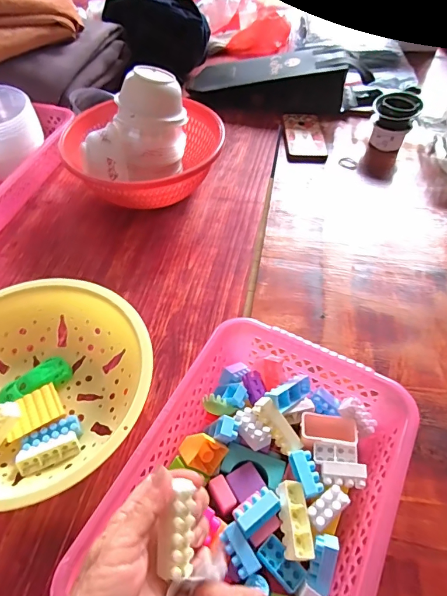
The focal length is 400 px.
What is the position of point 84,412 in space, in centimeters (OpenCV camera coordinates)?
(-16.0, 13.2, 46.4)

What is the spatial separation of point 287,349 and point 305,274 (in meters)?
0.191

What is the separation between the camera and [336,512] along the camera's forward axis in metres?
0.351

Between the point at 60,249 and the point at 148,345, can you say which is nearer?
the point at 148,345

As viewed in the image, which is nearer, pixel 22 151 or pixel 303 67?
pixel 22 151

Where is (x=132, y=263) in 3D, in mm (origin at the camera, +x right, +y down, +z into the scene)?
(-137, -52, 604)

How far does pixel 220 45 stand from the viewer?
1.056m

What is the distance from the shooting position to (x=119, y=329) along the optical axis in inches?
19.37

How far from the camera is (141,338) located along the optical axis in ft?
1.464

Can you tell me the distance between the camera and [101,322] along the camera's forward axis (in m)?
0.507

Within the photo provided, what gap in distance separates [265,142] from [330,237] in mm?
275

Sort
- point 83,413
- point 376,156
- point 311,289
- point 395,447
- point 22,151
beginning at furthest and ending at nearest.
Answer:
point 376,156
point 22,151
point 311,289
point 83,413
point 395,447

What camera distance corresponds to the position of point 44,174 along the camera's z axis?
0.709m

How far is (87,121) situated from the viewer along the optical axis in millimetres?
678

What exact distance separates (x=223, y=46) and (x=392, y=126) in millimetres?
553

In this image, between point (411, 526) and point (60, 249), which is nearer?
point (411, 526)

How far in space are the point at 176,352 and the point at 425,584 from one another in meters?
0.339

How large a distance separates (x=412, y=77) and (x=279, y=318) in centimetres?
76.0

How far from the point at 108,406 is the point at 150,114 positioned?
42.5cm

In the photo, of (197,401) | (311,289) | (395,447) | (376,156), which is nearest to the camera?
(395,447)

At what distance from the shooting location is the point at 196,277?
58.6 cm

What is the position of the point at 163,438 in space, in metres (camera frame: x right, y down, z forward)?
(-0.056, 0.133, 0.379)

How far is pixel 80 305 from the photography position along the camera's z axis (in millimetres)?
510
